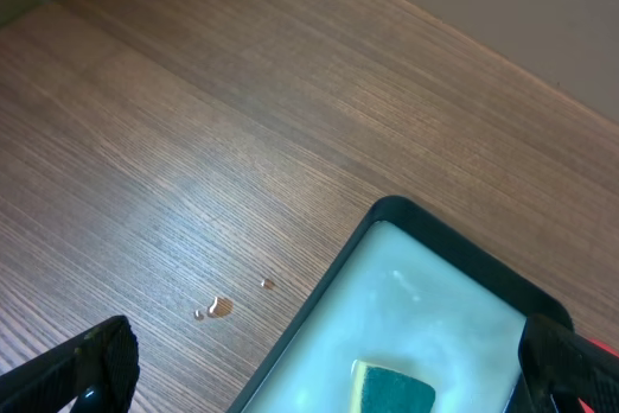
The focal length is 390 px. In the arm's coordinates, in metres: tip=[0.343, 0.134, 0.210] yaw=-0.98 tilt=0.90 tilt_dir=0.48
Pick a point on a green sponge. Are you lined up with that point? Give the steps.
Green sponge: at (388, 393)
Going straight down, the gripper lands at: (288, 365)
Gap right in the picture ≈ 0.070 m
Gap up in the picture ≈ -0.018 m
Picture right, in the arm's axes = (cos(yaw), sin(yaw)) = (cos(-0.98), sin(-0.98)) = (0.557, -0.830)
Picture up, in the arm's axes = (-sin(yaw), cos(yaw)) = (0.830, 0.557)
Move = gap right * picture right + gap up * picture up = 0.070 * (0.557, -0.830) + (-0.018) * (0.830, 0.557) = (0.024, -0.068) m
Target = tip + move = (0.343, 0.134) + (0.024, -0.068) = (0.367, 0.066) m
Distance to move = sqrt(0.024^2 + (-0.068)^2) = 0.072 m
Lined up (within 0.02 m)? 0.072 >= 0.02, so no
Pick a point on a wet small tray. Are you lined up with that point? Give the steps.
Wet small tray: at (419, 306)
Going straight down, the gripper lands at: (288, 365)
Gap right in the picture ≈ 0.108 m
Gap up in the picture ≈ 0.047 m
Picture right, in the arm's axes = (cos(yaw), sin(yaw)) = (cos(-0.98), sin(-0.98)) = (0.557, -0.830)
Picture up, in the arm's axes = (-sin(yaw), cos(yaw)) = (0.830, 0.557)
Move = gap right * picture right + gap up * picture up = 0.108 * (0.557, -0.830) + 0.047 * (0.830, 0.557) = (0.099, -0.063) m
Target = tip + move = (0.343, 0.134) + (0.099, -0.063) = (0.442, 0.071) m
Distance to move = sqrt(0.099^2 + (-0.063)^2) = 0.117 m
Lined up (within 0.02 m)? 0.117 >= 0.02, so no
